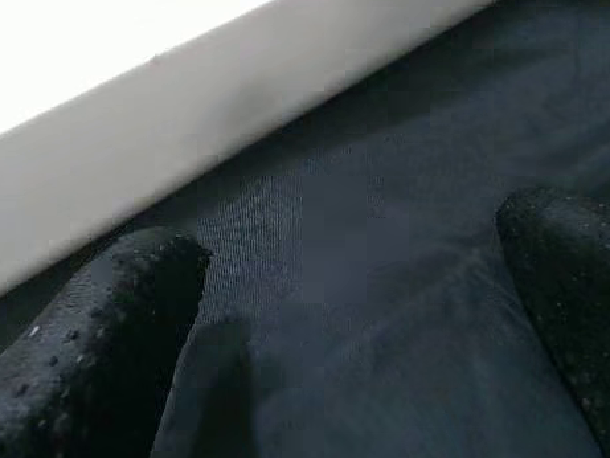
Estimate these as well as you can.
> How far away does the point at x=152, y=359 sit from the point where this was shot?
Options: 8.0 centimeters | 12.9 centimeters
8.0 centimeters
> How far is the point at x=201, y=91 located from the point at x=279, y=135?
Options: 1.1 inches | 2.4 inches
1.1 inches
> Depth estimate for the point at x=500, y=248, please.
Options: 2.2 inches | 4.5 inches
4.5 inches
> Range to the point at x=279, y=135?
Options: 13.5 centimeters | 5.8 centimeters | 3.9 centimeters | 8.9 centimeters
13.5 centimeters
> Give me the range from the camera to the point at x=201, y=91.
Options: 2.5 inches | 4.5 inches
4.5 inches
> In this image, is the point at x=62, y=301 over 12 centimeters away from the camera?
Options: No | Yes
No
